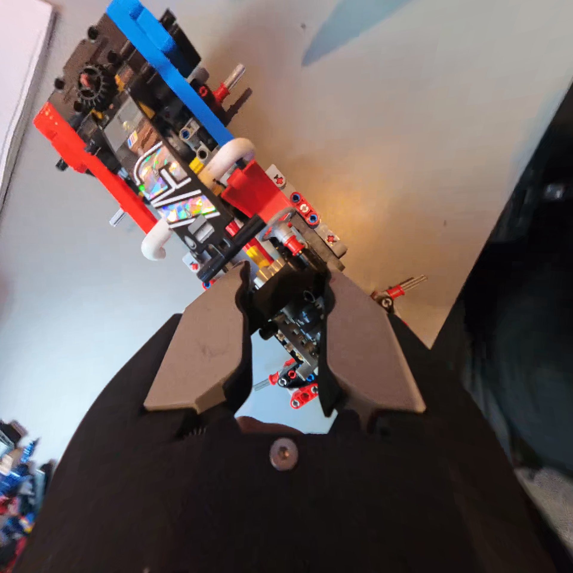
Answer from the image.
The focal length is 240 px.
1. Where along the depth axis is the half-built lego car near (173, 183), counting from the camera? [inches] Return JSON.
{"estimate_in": 4.2}
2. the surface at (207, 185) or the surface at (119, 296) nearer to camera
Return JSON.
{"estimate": "surface at (207, 185)"}
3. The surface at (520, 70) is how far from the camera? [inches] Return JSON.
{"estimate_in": 5.3}
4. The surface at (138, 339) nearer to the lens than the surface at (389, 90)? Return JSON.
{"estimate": false}
